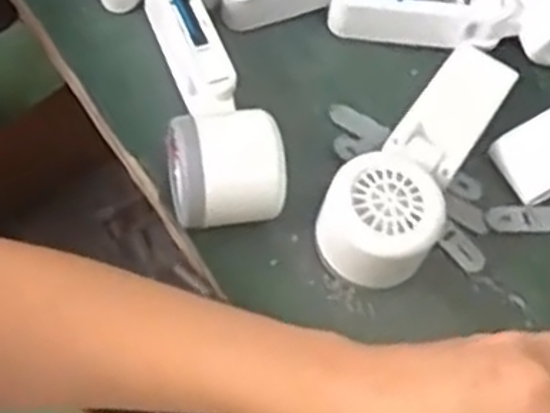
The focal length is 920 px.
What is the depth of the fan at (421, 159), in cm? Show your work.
Opposite edges: (468, 44), (348, 283)
Real size ≈ 14.3 cm
Size in the image = √((468 − 348)² + (283 − 44)²) = 267 px
Distance = focal length × real size ÷ size in the image = 920 × 14.3 ÷ 267 = 49.3 cm
